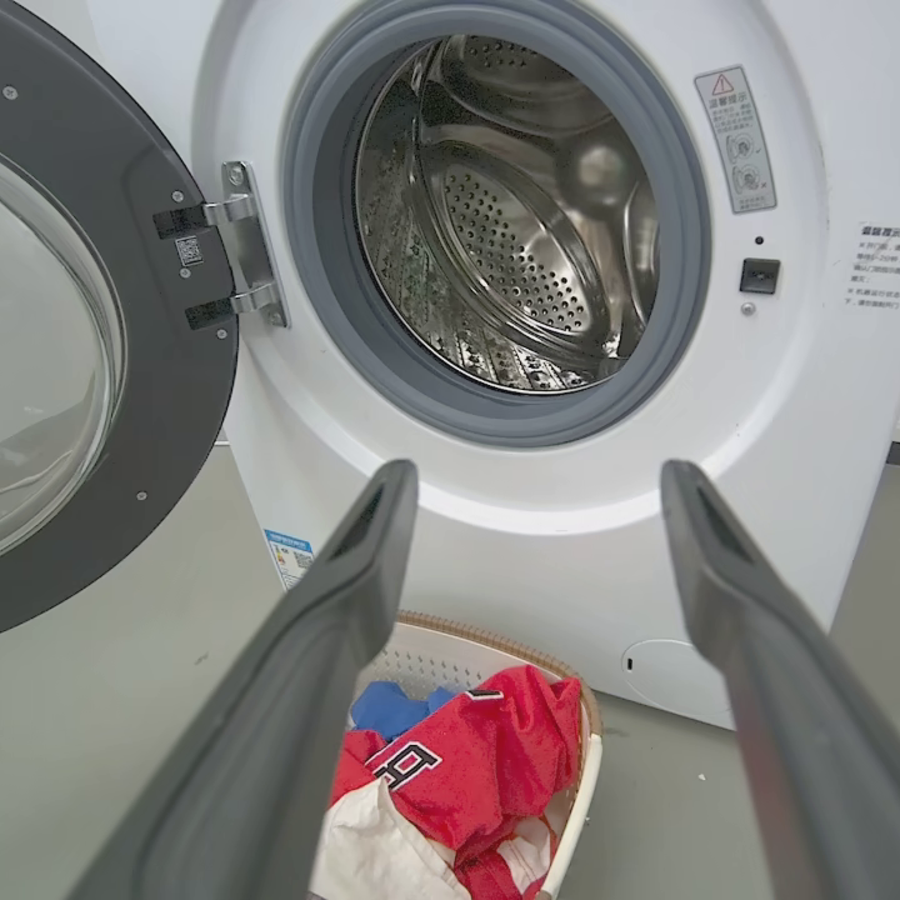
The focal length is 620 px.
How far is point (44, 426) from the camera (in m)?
0.448
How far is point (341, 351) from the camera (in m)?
0.562
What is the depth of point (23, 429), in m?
0.439
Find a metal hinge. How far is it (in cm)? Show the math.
Pixel: (235, 214)
Endpoints: (222, 170), (257, 310)
Span in the image = sqrt((257 - 222)**2 + (310 - 170)**2) = 144 px
Real span ~ 11.5 cm
Depth = focal length * real span / span in the image = 620 * 11.5 / 144 = 49.5 cm
